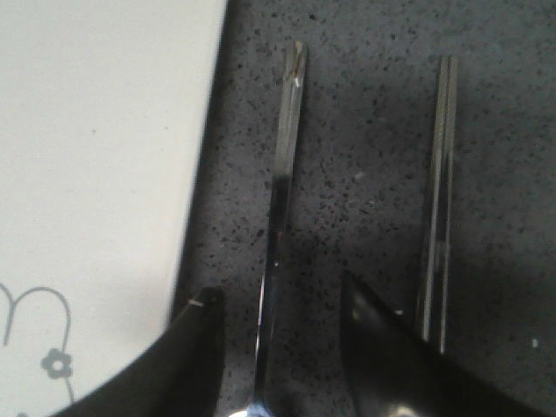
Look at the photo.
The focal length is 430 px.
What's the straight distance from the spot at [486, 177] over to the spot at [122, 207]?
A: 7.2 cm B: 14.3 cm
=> B
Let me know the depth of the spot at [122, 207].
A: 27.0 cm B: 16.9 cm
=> B
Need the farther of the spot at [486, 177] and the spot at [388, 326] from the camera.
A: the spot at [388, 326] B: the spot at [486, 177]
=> B
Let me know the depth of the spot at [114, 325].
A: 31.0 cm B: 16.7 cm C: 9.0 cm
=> B
